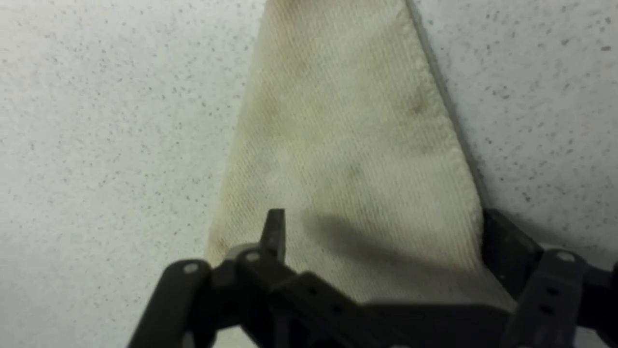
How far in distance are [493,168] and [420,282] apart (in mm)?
65

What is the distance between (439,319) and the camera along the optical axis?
0.295ft

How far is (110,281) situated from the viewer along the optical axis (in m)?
0.271

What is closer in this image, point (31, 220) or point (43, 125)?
point (43, 125)

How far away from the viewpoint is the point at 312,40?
0.166 m

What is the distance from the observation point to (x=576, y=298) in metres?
0.088

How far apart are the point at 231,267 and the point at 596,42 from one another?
15.7 cm

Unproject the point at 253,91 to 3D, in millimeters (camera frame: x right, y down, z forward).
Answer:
(-29, -42, 181)

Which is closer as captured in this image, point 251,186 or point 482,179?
point 482,179

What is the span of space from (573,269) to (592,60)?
0.083 m

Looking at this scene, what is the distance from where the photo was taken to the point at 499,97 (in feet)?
0.491

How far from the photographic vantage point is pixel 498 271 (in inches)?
5.53

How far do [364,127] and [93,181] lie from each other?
0.194 m

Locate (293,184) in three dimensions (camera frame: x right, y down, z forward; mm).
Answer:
(-9, 5, 189)

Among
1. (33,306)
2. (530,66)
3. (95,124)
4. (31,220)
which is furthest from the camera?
(33,306)

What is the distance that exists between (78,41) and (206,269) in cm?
18.7

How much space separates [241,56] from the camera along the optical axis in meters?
0.184

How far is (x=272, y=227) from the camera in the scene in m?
0.137

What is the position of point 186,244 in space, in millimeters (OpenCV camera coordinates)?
(-82, 46, 234)

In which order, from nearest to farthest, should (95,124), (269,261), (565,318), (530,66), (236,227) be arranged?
(565,318)
(269,261)
(530,66)
(236,227)
(95,124)

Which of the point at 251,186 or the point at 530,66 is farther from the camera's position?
the point at 251,186

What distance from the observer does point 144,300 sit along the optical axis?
26.5 centimetres

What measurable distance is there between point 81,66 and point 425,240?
226 millimetres
